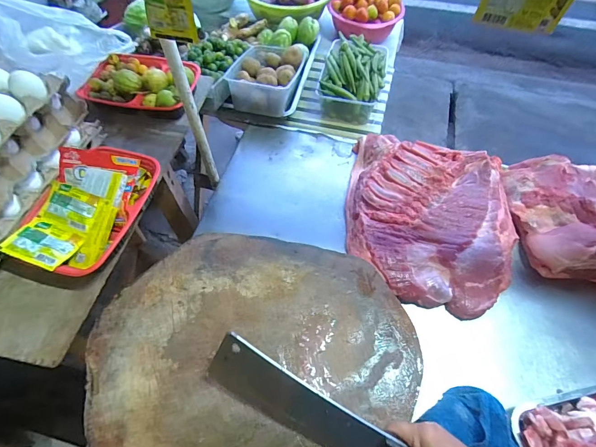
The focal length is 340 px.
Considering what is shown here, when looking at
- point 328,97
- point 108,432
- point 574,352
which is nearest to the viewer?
point 108,432

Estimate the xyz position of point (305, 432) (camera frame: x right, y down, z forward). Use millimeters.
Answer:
(10, 273, 446)

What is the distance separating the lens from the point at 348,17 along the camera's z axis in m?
0.992

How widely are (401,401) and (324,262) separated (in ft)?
0.764

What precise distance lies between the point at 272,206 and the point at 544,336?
1.906 ft

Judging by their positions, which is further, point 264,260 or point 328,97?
point 328,97

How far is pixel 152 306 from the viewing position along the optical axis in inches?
20.90

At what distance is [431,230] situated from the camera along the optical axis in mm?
668

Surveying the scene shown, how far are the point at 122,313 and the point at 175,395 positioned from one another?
0.492 ft

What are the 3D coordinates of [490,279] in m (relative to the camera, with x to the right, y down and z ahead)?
(0.361, 0.104, 0.621)

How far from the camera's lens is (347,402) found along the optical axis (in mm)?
468

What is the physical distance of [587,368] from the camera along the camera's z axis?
567 mm

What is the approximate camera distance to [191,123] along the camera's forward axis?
2.061 ft

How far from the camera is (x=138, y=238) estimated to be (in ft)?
4.091

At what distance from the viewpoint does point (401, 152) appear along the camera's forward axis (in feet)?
2.449

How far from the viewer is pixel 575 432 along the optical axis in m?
0.478

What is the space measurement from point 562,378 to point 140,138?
871 mm

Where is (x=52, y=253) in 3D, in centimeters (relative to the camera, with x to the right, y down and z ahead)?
(-33.9, 4.1, 48.7)

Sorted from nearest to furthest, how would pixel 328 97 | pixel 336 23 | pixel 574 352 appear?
pixel 574 352, pixel 328 97, pixel 336 23

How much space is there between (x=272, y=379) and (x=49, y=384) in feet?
2.936

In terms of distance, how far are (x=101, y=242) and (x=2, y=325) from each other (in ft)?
0.525

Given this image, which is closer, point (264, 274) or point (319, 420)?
point (319, 420)
